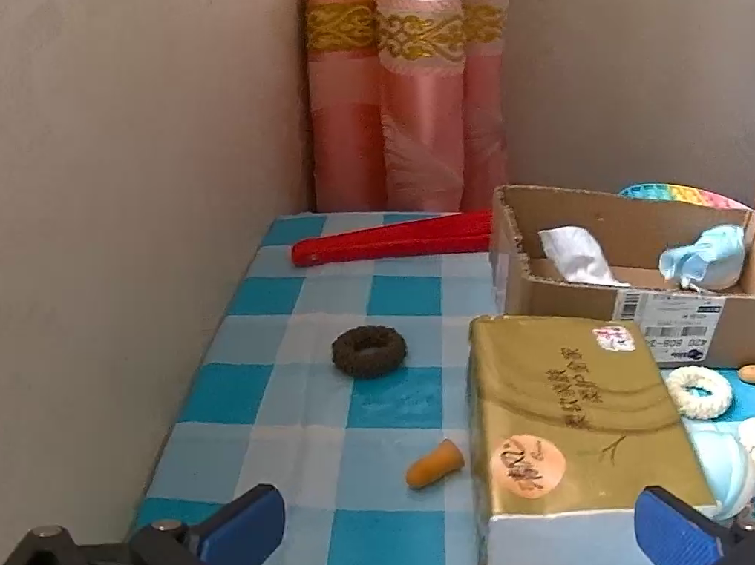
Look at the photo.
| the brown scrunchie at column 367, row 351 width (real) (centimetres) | 5 |
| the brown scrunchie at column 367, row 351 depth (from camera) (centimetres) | 36 |
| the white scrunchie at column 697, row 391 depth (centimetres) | 34 |
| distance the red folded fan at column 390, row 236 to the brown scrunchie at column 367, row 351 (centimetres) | 15 |
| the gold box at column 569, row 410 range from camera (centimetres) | 24 |
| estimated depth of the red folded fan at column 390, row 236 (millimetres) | 468 |
